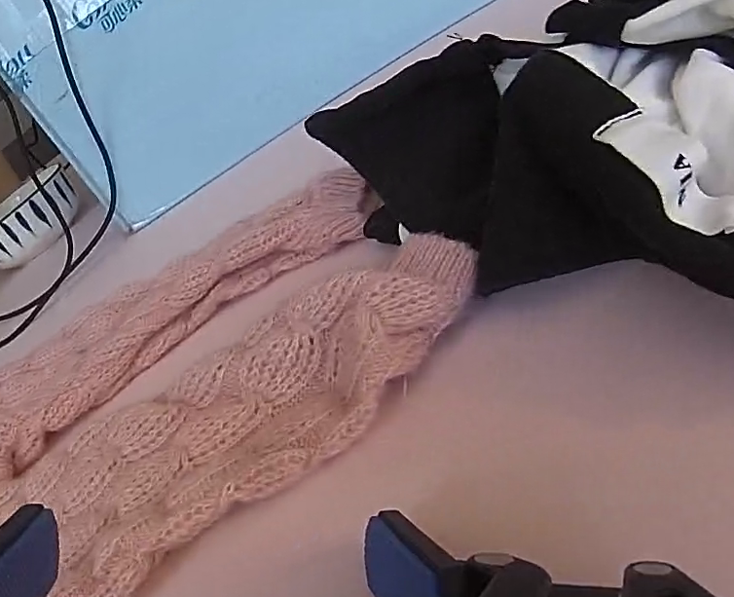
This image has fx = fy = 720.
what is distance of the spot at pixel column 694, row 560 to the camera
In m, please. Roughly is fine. The camera is 0.12 m from the spot at pixel column 694, row 560.
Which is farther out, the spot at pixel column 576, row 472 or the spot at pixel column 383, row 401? The spot at pixel column 383, row 401, I'd say.
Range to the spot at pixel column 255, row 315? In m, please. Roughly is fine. That's 0.30 m.
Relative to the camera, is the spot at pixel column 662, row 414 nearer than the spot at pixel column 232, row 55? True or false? True
